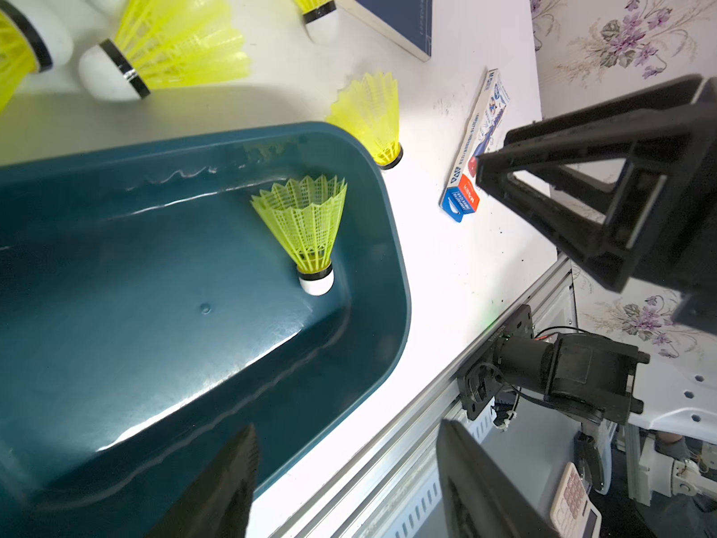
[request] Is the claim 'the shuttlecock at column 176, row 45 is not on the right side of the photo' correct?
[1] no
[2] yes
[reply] [2]
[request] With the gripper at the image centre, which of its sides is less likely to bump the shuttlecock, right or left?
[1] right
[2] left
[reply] [1]
